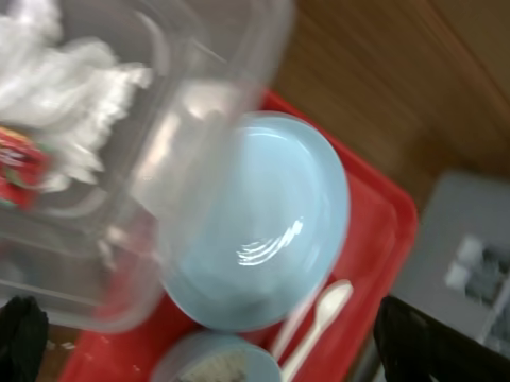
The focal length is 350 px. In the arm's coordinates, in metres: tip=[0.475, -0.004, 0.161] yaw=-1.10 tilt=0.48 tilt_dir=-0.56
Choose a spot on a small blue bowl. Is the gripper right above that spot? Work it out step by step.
Small blue bowl: at (258, 259)
Where the gripper would land: (113, 194)
Gap right in the picture ≈ 0.124 m
Gap up in the picture ≈ -0.072 m
Picture right, in the arm's axes = (cos(yaw), sin(yaw)) = (cos(-1.10), sin(-1.10)) = (0.454, -0.891)
Picture up, in the arm's axes = (-sin(yaw), cos(yaw)) = (0.891, 0.454)
Move = gap right · picture right + gap up · picture up = 0.124 · (0.454, -0.891) + (-0.072) · (0.891, 0.454) = (-0.008, -0.143) m
New position = tip + move = (0.475, -0.004) + (-0.008, -0.143) = (0.467, -0.147) m
Length of the move = √((-0.008)² + (-0.143)²) = 0.143 m
Lined up (within 0.02 m)? 0.143 ≥ 0.02, so no
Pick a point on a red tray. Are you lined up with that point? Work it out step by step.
Red tray: at (115, 357)
Where the gripper would land: (113, 194)
Gap right in the picture ≈ -0.005 m
Gap up in the picture ≈ -0.136 m
Picture right, in the arm's axes = (cos(yaw), sin(yaw)) = (cos(-1.10), sin(-1.10)) = (0.454, -0.891)
Picture up, in the arm's axes = (-sin(yaw), cos(yaw)) = (0.891, 0.454)
Move = gap right · picture right + gap up · picture up = -0.005 · (0.454, -0.891) + (-0.136) · (0.891, 0.454) = (-0.123, -0.057) m
New position = tip + move = (0.475, -0.004) + (-0.123, -0.057) = (0.352, -0.061) m
Length of the move = √((-0.123)² + (-0.057)²) = 0.136 m
Lined up (within 0.02 m)? 0.136 ≥ 0.02, so no
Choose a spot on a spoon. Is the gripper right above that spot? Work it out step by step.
Spoon: at (336, 295)
Where the gripper would land: (113, 194)
Gap right in the picture ≈ 0.216 m
Gap up in the picture ≈ -0.125 m
Picture right, in the arm's axes = (cos(yaw), sin(yaw)) = (cos(-1.10), sin(-1.10)) = (0.454, -0.891)
Picture up, in the arm's axes = (-sin(yaw), cos(yaw)) = (0.891, 0.454)
Move = gap right · picture right + gap up · picture up = 0.216 · (0.454, -0.891) + (-0.125) · (0.891, 0.454) = (-0.013, -0.249) m
New position = tip + move = (0.475, -0.004) + (-0.013, -0.249) = (0.462, -0.253) m
Length of the move = √((-0.013)² + (-0.249)²) = 0.249 m
Lined up (within 0.02 m)? 0.249 ≥ 0.02, so no
